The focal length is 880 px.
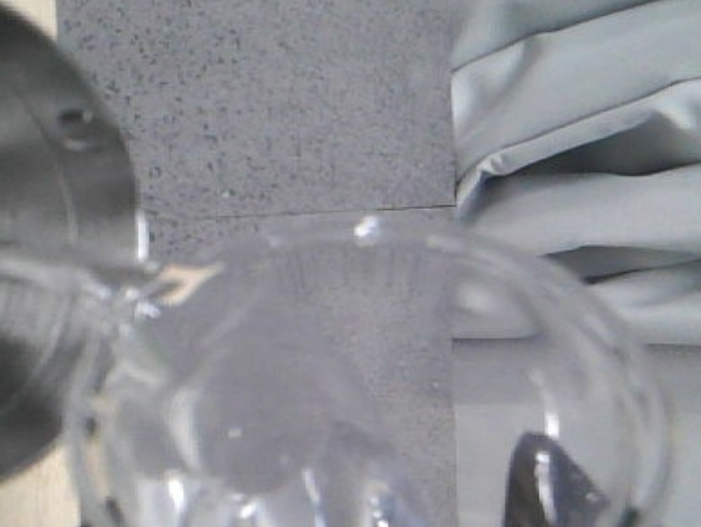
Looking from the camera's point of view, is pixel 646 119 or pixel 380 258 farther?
pixel 646 119

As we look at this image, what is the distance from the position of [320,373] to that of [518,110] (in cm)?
43.4

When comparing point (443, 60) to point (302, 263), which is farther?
point (443, 60)

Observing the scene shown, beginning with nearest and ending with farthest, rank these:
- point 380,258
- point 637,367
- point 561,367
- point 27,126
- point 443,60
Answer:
1. point 27,126
2. point 380,258
3. point 561,367
4. point 637,367
5. point 443,60

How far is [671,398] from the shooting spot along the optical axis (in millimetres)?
533

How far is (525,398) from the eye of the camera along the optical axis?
9.49 inches

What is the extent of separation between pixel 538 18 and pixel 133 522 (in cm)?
48.7

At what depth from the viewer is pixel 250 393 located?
99 mm

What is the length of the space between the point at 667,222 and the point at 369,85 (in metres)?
0.176

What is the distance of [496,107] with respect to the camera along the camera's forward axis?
539mm

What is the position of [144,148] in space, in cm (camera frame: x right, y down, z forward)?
(-7.4, -4.1, 31.8)

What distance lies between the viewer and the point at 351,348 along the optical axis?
0.140 metres

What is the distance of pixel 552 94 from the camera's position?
509 mm

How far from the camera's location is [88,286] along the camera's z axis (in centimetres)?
10.8

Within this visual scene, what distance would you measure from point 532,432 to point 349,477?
0.151 m

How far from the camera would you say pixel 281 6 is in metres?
0.393

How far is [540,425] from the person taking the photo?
0.240 metres

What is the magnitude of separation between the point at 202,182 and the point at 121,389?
27.1 cm

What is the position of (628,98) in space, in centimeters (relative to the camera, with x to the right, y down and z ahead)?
(15.1, -9.0, 47.6)

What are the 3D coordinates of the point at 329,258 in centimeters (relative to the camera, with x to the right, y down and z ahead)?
(-0.4, -0.1, 16.7)

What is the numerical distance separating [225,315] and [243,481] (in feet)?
0.067

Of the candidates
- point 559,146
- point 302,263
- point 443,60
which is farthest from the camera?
point 443,60

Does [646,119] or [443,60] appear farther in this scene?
[443,60]
